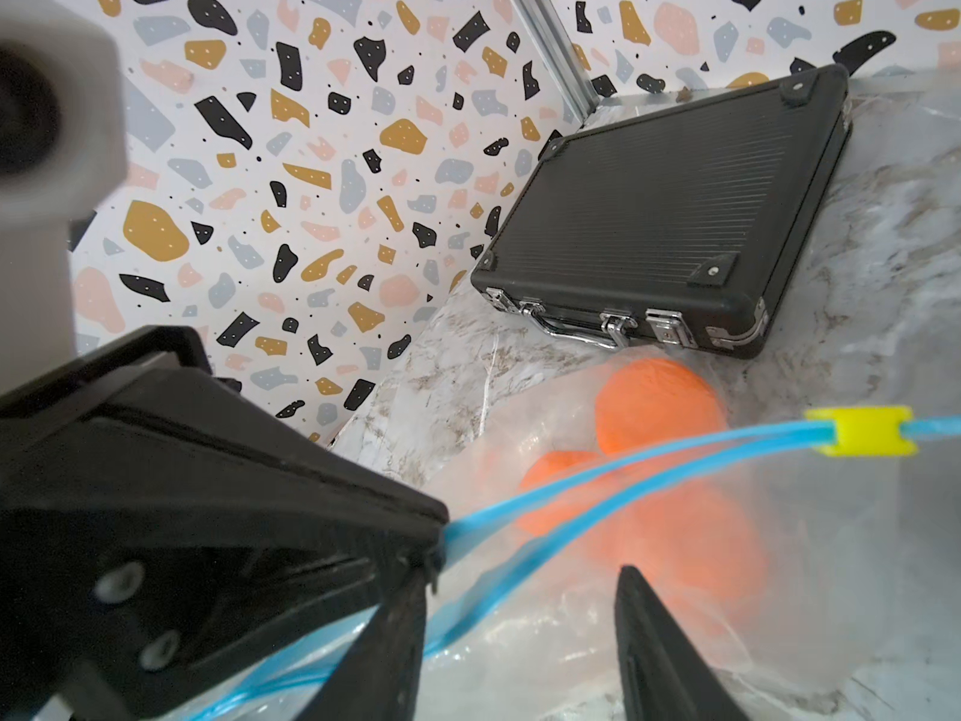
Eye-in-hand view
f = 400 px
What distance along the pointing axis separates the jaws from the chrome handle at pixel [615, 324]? 24.1 centimeters
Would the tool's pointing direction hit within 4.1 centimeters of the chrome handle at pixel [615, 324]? Nope
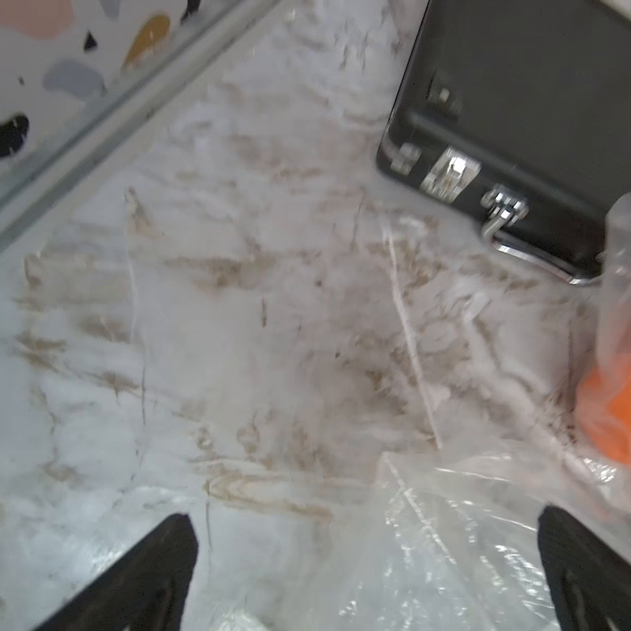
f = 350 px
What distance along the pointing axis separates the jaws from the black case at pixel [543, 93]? 21.1 centimeters
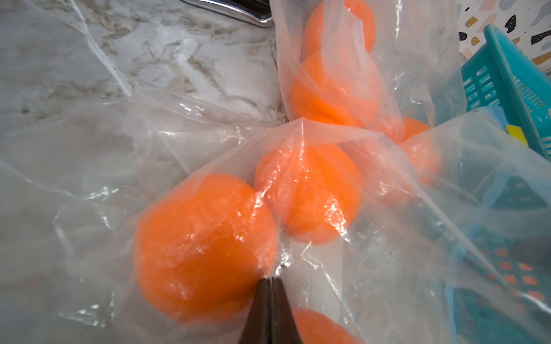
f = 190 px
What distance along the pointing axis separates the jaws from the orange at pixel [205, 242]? 0.5 centimeters
